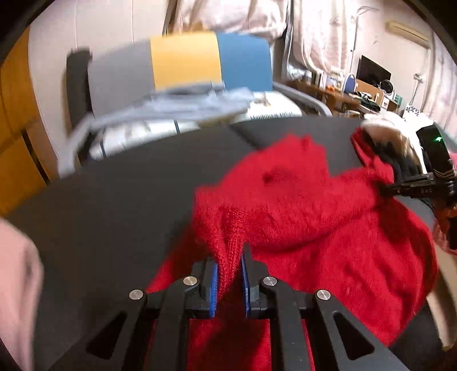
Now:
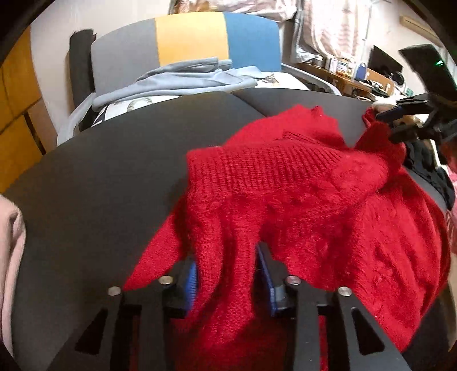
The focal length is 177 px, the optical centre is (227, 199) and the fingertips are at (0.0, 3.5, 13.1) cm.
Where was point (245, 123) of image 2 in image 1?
[239, 158]
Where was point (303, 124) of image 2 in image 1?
[293, 156]
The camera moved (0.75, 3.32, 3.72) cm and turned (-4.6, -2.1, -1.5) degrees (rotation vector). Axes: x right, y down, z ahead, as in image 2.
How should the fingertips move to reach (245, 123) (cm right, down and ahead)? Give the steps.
Same point in image 1: (239, 158)
Lens distortion: too large to triangulate
Depth ≈ 28.0 cm
Right of the camera ≈ 3.0 cm
Down from the camera ≈ -12.9 cm
Offset = (right, down, depth) - fingertips = (3.0, -12.9, 28.0) - (0.0, 3.5, 13.1) = (3.0, -16.4, 14.9) cm
Would the fingertips close on that exact spot? no
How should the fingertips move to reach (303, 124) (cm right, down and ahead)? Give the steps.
Same point in image 1: (293, 156)
Lens distortion: too large to triangulate
Depth ≈ 24.9 cm
Right of the camera ≈ 12.2 cm
Down from the camera ≈ -12.1 cm
Offset = (right, down, depth) - fingertips = (12.2, -12.1, 24.9) - (0.0, 3.5, 13.1) = (12.2, -15.6, 11.8) cm
Would the fingertips close on that exact spot? no
